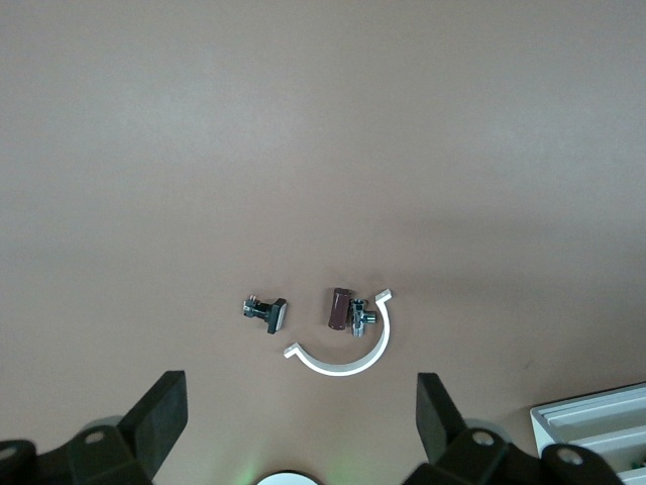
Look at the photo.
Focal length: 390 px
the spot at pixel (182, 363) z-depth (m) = 0.659
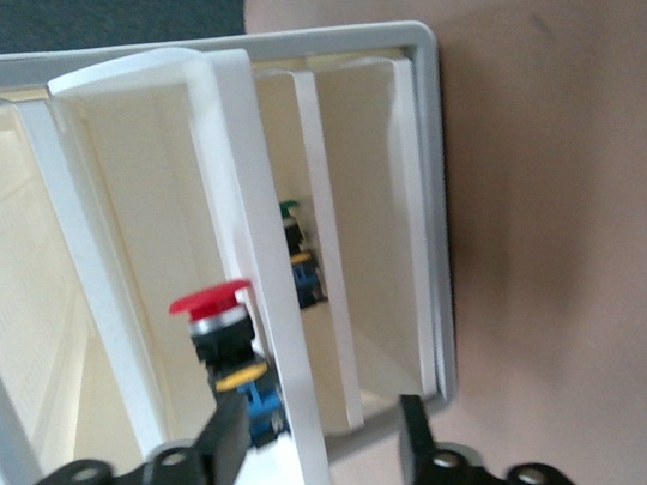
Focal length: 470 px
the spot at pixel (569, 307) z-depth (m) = 0.235
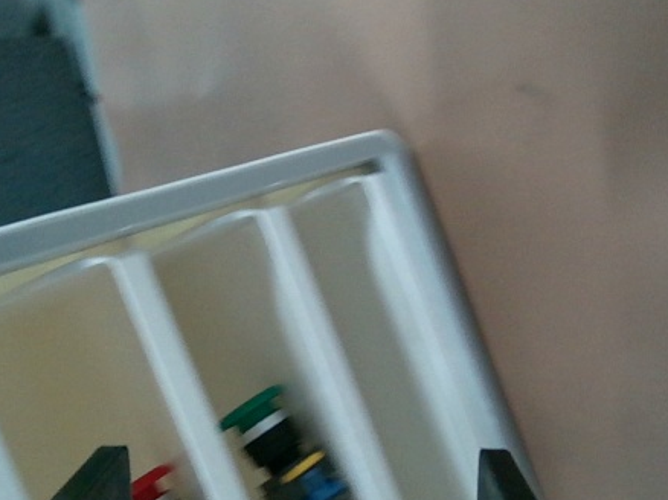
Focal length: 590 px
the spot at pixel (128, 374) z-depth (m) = 0.230
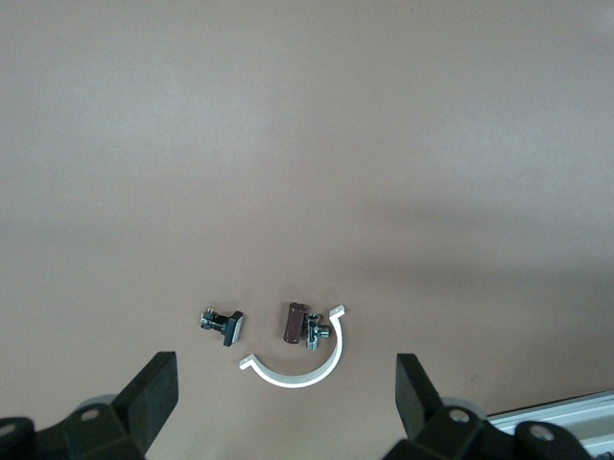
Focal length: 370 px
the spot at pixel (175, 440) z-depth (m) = 0.661
